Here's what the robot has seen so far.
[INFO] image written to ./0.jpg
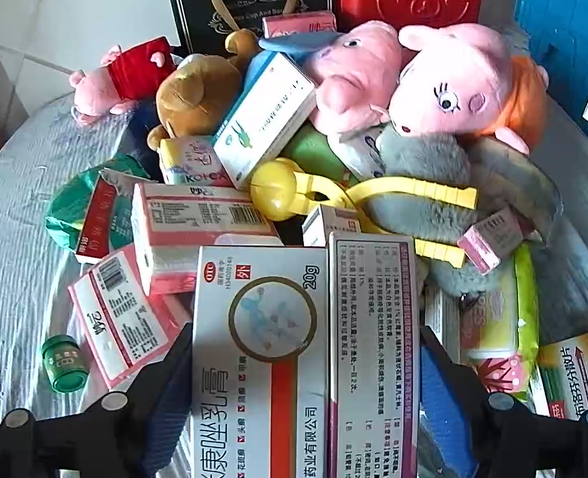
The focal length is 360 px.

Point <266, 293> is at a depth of 4.2in.
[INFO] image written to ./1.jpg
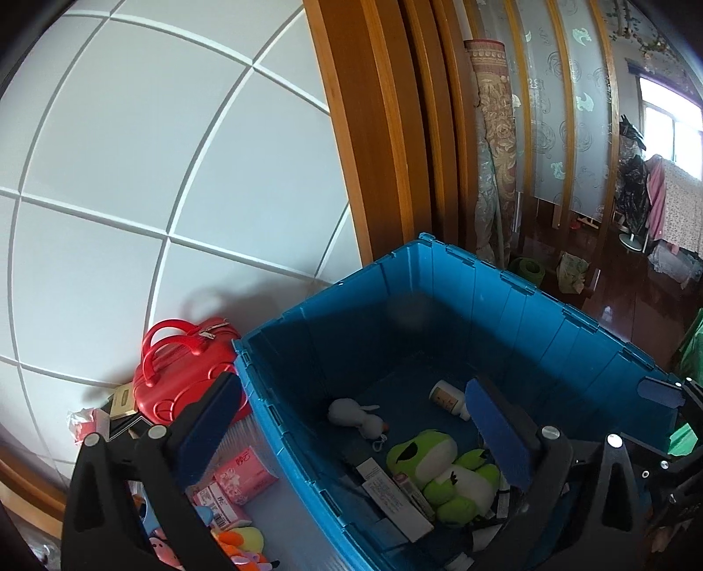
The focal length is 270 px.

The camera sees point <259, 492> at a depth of 17.3in.
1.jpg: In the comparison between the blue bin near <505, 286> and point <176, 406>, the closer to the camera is the blue bin near <505, 286>.
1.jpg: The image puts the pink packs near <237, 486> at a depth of 16.7in.
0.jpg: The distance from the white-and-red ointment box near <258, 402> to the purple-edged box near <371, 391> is 1.3in.
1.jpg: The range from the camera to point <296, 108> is 20.5in.
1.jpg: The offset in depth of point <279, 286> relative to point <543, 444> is 25.8in.
